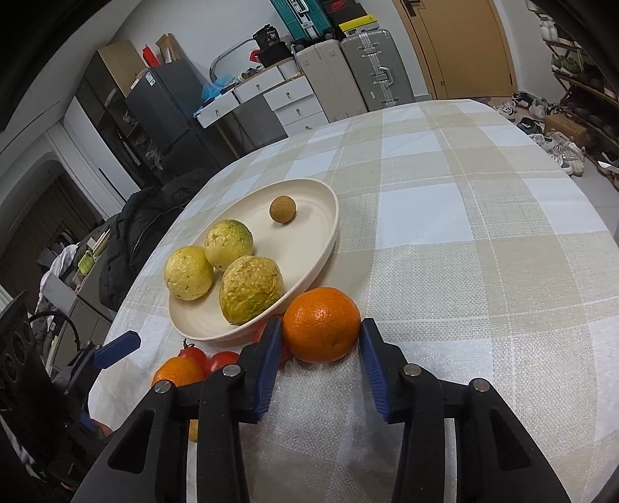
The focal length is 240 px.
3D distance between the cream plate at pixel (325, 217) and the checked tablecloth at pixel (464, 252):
12.7 centimeters
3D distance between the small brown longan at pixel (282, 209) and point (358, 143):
18.7 centimeters
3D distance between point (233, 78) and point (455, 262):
227.1 centimeters
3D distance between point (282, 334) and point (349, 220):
13.0 centimeters
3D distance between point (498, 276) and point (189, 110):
231.9 centimeters
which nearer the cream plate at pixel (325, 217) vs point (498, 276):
point (498, 276)
